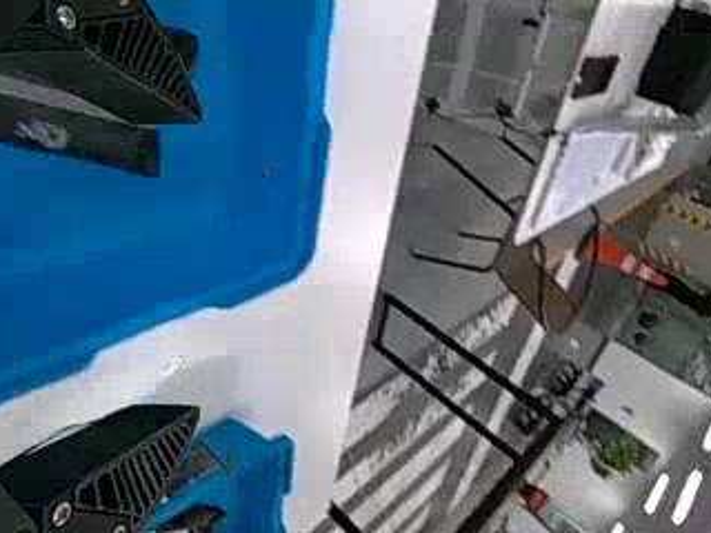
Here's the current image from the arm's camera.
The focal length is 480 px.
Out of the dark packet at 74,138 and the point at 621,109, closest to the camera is the dark packet at 74,138.
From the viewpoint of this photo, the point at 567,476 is 9.12 m away.
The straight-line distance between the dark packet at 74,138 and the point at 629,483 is 10.82 m.
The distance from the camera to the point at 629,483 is 8.73 m.
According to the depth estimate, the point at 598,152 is 1.15 m from the camera.
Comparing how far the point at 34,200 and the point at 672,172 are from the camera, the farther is the point at 672,172.
